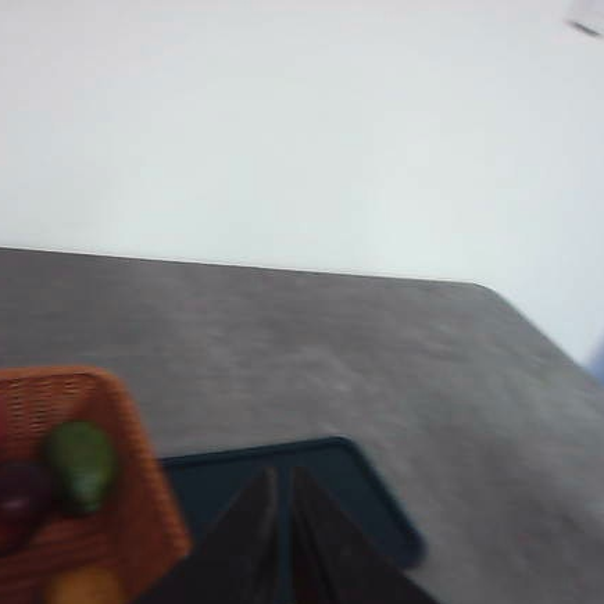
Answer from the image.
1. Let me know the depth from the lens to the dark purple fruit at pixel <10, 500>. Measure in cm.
About 42.9 centimetres.
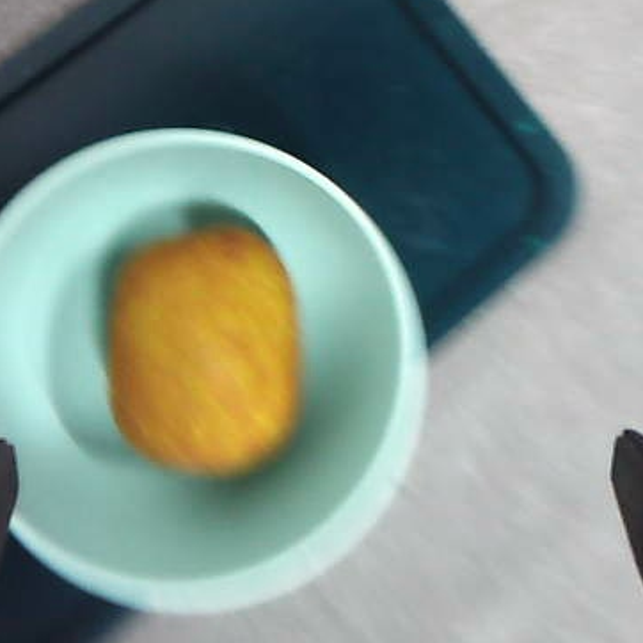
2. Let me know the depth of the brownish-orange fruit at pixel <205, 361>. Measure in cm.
About 22.6 centimetres.
